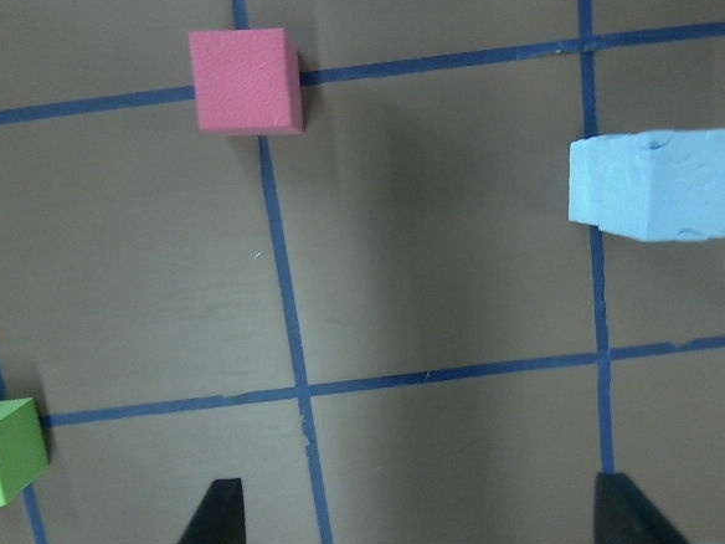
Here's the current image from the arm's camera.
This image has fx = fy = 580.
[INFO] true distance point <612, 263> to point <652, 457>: 17 cm
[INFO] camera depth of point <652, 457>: 46 cm
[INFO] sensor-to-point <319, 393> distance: 46 cm
